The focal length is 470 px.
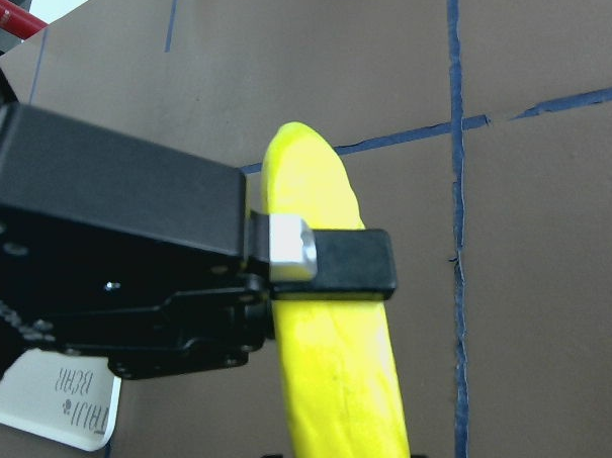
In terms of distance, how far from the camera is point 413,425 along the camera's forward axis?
349 millimetres

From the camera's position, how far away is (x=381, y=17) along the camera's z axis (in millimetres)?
457

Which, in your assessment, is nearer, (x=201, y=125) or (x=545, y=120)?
(x=545, y=120)

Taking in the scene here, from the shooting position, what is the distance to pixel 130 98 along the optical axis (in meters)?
0.681

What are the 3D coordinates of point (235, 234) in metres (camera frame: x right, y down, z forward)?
(-0.017, 0.001, 0.115)

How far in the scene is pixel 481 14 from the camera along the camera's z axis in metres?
0.398

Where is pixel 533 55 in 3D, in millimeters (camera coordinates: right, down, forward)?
(177, -135, 365)

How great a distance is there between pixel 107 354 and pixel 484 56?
1.202ft

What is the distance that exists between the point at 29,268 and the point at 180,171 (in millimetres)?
42

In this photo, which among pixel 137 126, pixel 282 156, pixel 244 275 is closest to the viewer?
pixel 244 275

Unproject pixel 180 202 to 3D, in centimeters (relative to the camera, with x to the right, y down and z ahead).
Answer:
(-3.0, -0.6, 11.1)

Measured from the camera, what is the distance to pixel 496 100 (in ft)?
1.223

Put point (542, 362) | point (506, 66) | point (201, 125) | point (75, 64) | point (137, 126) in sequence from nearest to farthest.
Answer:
point (542, 362) → point (506, 66) → point (201, 125) → point (137, 126) → point (75, 64)

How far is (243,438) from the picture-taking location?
1.415 ft

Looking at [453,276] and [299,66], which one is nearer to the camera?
[453,276]

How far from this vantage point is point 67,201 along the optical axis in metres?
0.097

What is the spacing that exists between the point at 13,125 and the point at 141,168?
0.027m

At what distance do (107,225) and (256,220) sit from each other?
4.0cm

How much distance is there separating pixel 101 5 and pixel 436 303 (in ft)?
2.559

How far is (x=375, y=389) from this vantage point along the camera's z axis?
12.1cm

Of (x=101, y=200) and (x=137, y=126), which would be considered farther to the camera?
(x=137, y=126)

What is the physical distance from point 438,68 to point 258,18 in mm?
256

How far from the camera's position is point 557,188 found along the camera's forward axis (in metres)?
0.332
